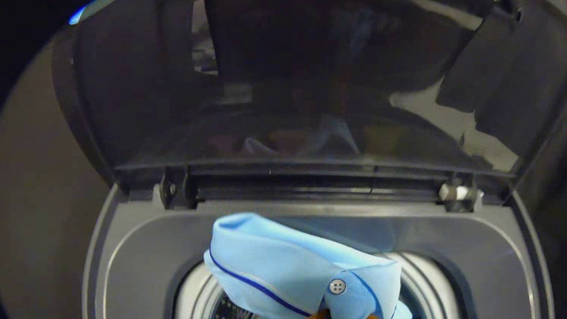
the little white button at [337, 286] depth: 12.1 cm.
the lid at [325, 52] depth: 12.4 cm.
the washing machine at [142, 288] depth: 15.0 cm.
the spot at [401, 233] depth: 16.9 cm.
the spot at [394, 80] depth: 12.8 cm.
